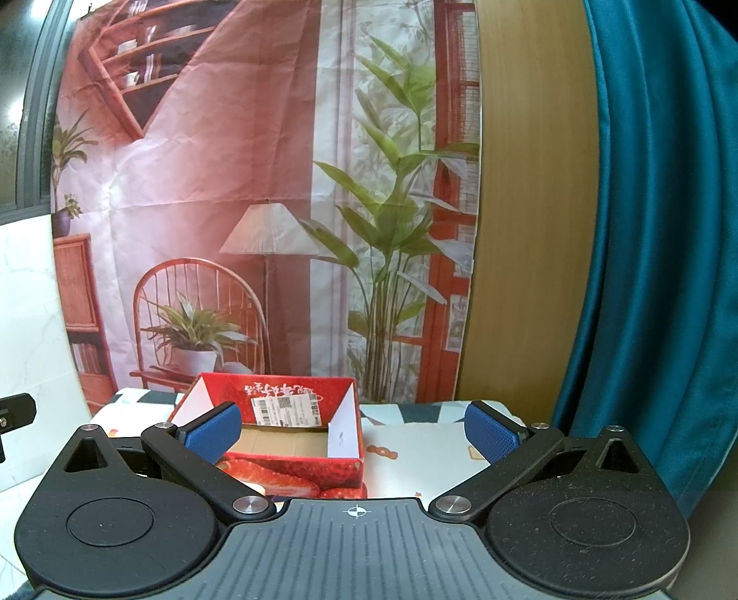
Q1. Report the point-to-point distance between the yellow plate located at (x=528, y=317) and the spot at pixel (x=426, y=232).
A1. I don't see any yellow plate in this image.

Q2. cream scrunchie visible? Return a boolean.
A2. False

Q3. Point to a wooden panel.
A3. (x=526, y=208)

